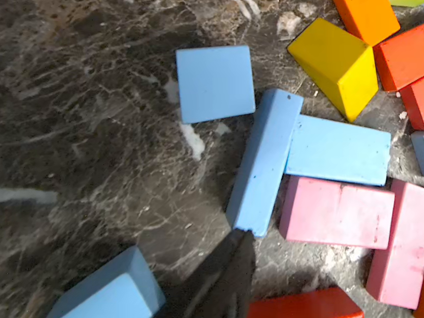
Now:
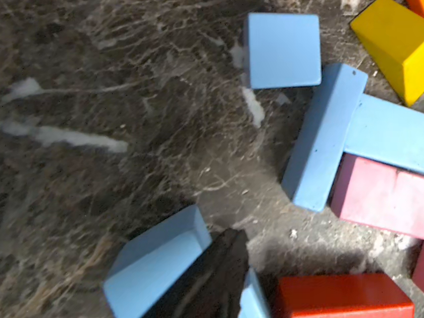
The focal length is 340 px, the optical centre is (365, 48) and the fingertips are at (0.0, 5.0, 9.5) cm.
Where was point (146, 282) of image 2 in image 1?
out of view
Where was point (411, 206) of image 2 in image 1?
[358, 218]
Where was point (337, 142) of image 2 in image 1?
[277, 165]
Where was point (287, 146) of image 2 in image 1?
[231, 175]
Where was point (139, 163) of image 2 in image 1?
[72, 211]
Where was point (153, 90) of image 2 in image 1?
[82, 135]
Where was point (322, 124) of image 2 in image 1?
[259, 150]
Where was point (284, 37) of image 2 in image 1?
[214, 69]
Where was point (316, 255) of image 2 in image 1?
[267, 278]
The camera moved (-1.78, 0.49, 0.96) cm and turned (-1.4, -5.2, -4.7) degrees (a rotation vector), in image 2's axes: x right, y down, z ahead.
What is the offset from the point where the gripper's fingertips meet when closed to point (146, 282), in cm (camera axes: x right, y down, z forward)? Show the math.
In image 1: out of view, so can't triangulate
Estimated depth ≈ 11.6 cm
Right of the camera ≈ -7.5 cm
Down from the camera ≈ 7.5 cm
Offset = (right, down, depth) − fingertips = (-7.5, 7.5, 11.6) − (0.0, 5.0, 9.5) = (-7.5, 2.5, 2.1) cm
If I closed now, would that point be between the fingertips? no
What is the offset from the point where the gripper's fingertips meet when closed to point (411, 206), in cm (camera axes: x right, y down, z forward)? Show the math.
In image 1: (358, 218)
Lens distortion: small
With the camera's turn undone = (358, 218) rotated by (1.4, 5.2, 4.7) degrees = (375, 208)
Parallax in x = 375 − 411 = -36 px
Pixels from centre = 375 − 365 = 10 px
Depth = (focal length × move right − pixels from centre × move ahead) / parallax = (340 × (-1.78) − 10 × 0.96) / (-36) = (-605.2 − 9.6) / (-36) = -614.8 / (-36) = 17.1 cm
Right of the camera ≈ 2.3 cm
Down from the camera ≈ 7.4 cm
Offset = (right, down, depth) − fingertips = (2.3, 7.4, 17.1) − (0.0, 5.0, 9.5) = (2.3, 2.4, 7.6) cm
If I closed now, would that point be between the fingertips? no
